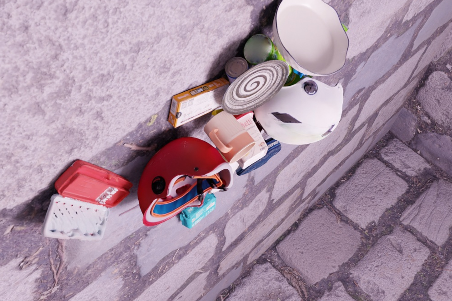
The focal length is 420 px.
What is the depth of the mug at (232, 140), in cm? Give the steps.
Edge pixels: (213, 116), (243, 156)
True span parallel to the image plane ≈ 11.8 cm
Span in the image = √((243 - 213)² + (156 - 116)²) = 50 px
Depth = focal length × true span / span in the image = 420 × 11.8 / 50 = 99.1 cm
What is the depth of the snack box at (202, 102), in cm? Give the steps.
Edge pixels: (168, 113), (229, 85)
True span parallel to the image plane ≈ 14.9 cm
Span in the image = √((229 - 168)² + (113 - 85)²) = 67 px
Depth = focal length × true span / span in the image = 420 × 14.9 / 67 = 93.4 cm
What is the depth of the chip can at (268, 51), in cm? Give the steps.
Edge pixels: (249, 37), (288, 86)
True span parallel to the image plane ≈ 15.2 cm
Span in the image = √((288 - 249)² + (86 - 37)²) = 63 px
Depth = focal length × true span / span in the image = 420 × 15.2 / 63 = 101.3 cm
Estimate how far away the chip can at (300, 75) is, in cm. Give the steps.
Edge pixels: (286, 86), (349, 28)
True span parallel to the image plane ≈ 24.4 cm
Span in the image = √((349 - 286)² + (86 - 28)²) = 86 px
Depth = focal length × true span / span in the image = 420 × 24.4 / 86 = 119.2 cm
